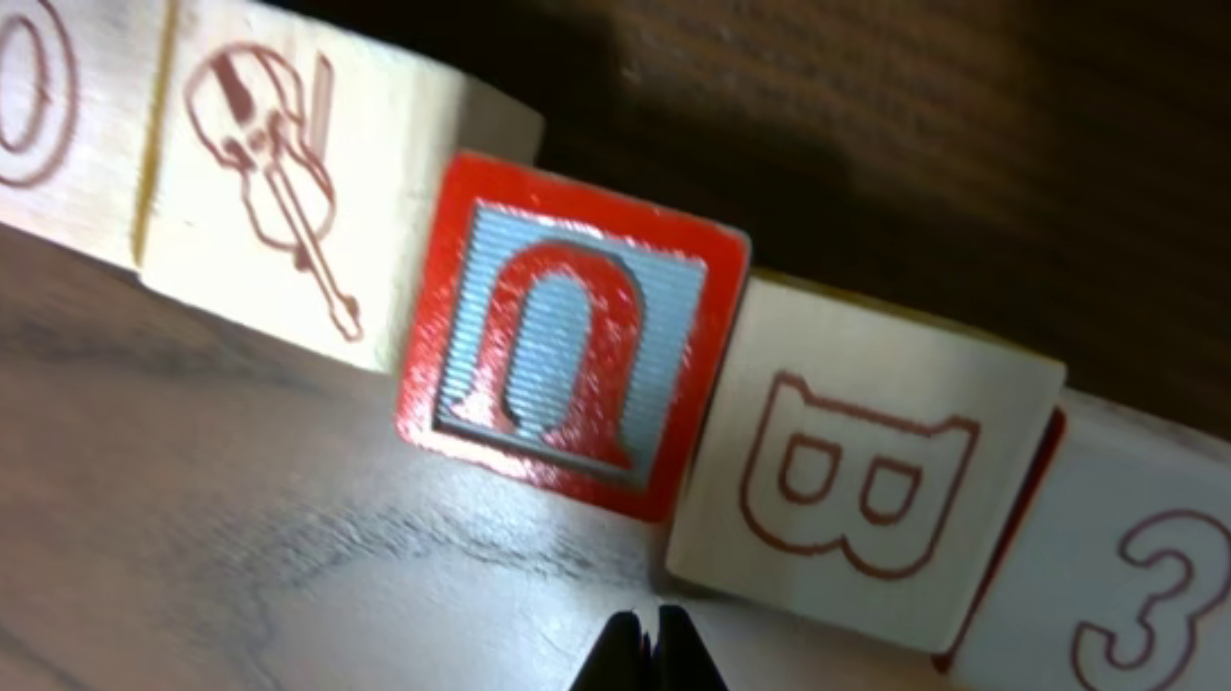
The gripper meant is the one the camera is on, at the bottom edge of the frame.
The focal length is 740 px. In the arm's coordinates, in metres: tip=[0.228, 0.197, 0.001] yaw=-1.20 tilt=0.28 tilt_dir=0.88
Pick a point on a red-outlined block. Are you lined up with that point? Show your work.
Red-outlined block: at (583, 274)
Going straight down, the gripper lands at: (646, 623)
Offset right in the picture ≈ -0.003 m
Offset up in the picture ≈ 0.051 m
Picture right, in the arm's axes = (cos(yaw), sin(yaw)) = (cos(-1.20), sin(-1.20)) = (0.362, -0.932)
Picture up, in the arm's axes = (-sin(yaw), cos(yaw)) = (0.932, 0.362)
Move = offset right · picture right + offset up · picture up = -0.003 · (0.362, -0.932) + 0.051 · (0.932, 0.362) = (0.046, 0.021) m
Target = tip + move = (0.228, 0.197) + (0.046, 0.021) = (0.274, 0.218) m
Length of the move = √(0.046² + 0.021²) = 0.051 m
Lined up (within 0.02 m)? 0.051 ≥ 0.02, so no
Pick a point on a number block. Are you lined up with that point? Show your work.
Number block: at (1171, 608)
Going straight down, the gripper lands at: (646, 623)
Offset right in the picture ≈ 0.052 m
Offset up in the picture ≈ 0.021 m
Picture right, in the arm's axes = (cos(yaw), sin(yaw)) = (cos(-1.20), sin(-1.20)) = (0.362, -0.932)
Picture up, in the arm's axes = (-sin(yaw), cos(yaw)) = (0.932, 0.362)
Move = offset right · picture right + offset up · picture up = 0.052 · (0.362, -0.932) + 0.021 · (0.932, 0.362) = (0.038, -0.041) m
Target = tip + move = (0.228, 0.197) + (0.038, -0.041) = (0.266, 0.156) m
Length of the move = √(0.038² + (-0.041)²) = 0.056 m
Lined up (within 0.02 m)? 0.056 ≥ 0.02, so no
